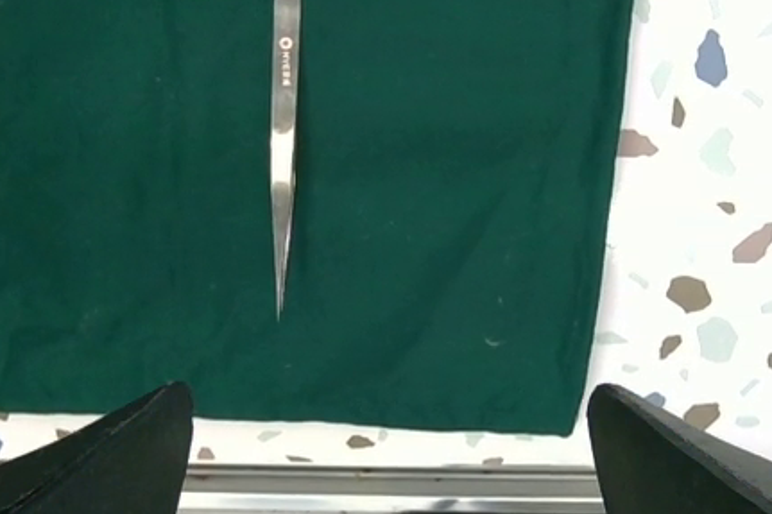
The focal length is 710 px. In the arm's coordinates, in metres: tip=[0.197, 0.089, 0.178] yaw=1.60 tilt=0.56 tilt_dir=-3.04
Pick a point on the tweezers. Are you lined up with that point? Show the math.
Tweezers: at (287, 2)
Where the gripper would land: (411, 238)
Offset right in the image ≈ -0.048 m
Offset up in the image ≈ 0.095 m
Image right, in the arm's axes = (cos(yaw), sin(yaw)) = (cos(1.60), sin(1.60)) = (-0.029, 1.000)
Image up, in the arm's axes = (-sin(yaw), cos(yaw)) = (-1.000, -0.029)
Move = offset right × image right + offset up × image up = -0.048 × (-0.029, 1.000) + 0.095 × (-1.000, -0.029) = (-0.094, -0.051) m
Goal = tip + move = (0.197, 0.089) + (-0.094, -0.051) = (0.103, 0.038) m
Length of the move = √((-0.094)² + (-0.051)²) = 0.107 m
Lined up (within 0.02 m)? 0.107 ≥ 0.02, so no
